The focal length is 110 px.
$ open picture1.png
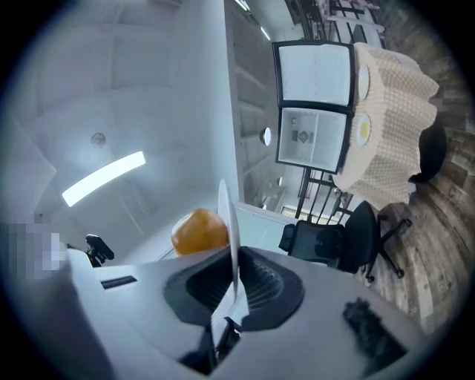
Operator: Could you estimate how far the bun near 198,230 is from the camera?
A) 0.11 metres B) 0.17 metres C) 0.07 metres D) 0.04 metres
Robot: A
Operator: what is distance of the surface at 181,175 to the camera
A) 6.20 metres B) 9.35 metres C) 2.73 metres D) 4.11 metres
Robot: C
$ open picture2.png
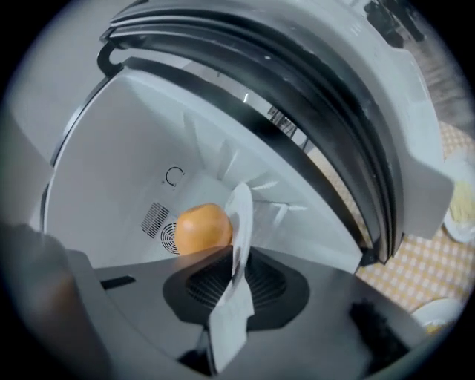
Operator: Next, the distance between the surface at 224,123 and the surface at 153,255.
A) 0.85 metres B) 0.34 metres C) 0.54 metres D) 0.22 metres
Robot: B
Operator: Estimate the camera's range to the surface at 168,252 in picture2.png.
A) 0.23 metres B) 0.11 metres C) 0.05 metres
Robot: A
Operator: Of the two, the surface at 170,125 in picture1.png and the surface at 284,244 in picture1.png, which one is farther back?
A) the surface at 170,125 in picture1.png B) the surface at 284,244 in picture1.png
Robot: A
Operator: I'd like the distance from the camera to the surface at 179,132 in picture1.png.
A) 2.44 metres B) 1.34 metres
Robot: A
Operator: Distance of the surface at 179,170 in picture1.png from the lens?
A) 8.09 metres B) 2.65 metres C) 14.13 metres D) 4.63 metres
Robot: B
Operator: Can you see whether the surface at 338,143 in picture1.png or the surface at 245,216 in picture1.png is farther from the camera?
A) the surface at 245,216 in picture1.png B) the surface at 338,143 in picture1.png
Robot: A
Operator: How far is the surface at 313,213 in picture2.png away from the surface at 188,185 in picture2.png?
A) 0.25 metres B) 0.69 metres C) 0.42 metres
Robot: A
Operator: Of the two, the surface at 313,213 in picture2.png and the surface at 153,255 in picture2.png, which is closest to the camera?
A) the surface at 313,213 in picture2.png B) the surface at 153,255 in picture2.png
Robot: A
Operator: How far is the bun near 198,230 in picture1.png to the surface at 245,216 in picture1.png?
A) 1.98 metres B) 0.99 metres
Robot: A
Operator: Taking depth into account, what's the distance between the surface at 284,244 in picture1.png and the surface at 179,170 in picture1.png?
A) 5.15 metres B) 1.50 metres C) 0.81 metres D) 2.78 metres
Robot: D
